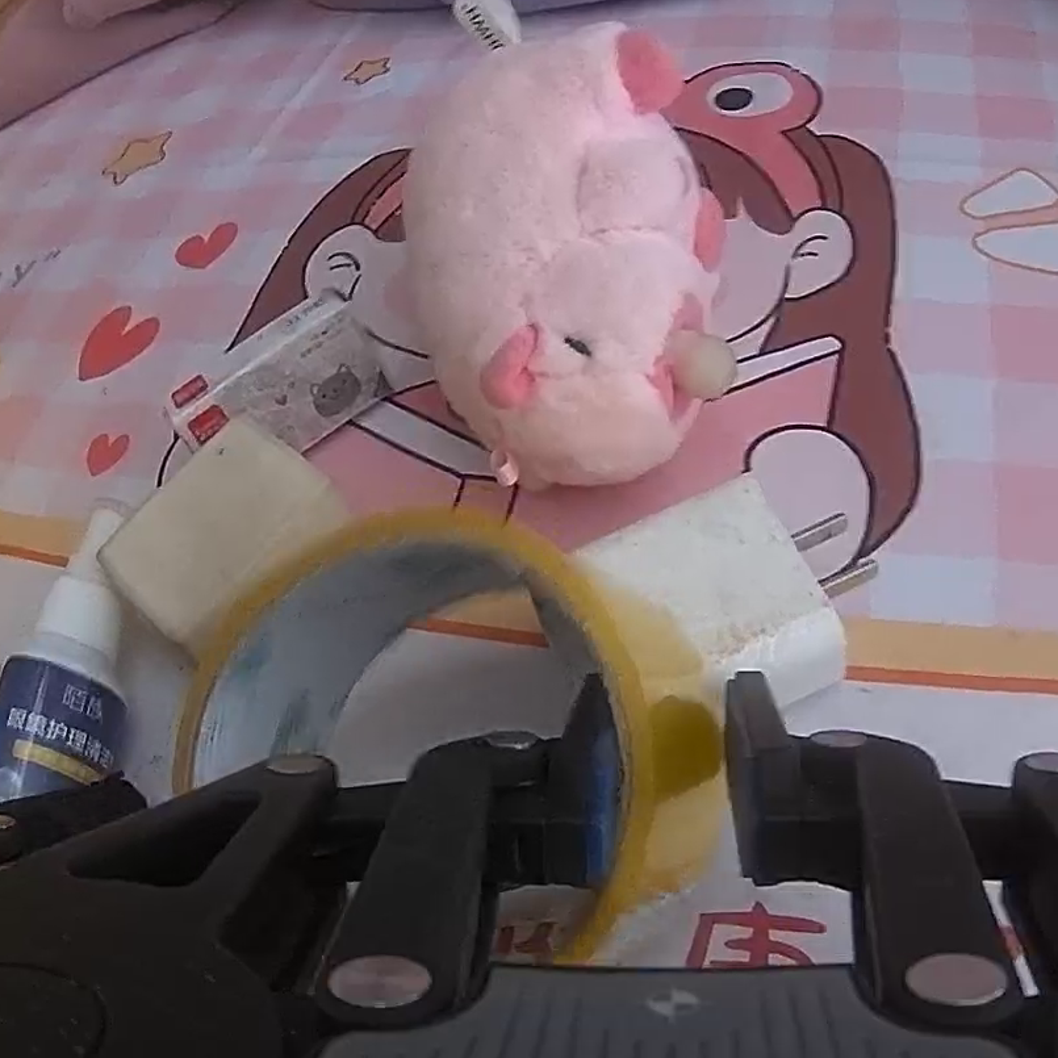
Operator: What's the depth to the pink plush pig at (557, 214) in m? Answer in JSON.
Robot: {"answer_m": 0.202}
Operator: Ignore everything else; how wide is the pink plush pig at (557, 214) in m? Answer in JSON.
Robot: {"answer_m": 0.074}
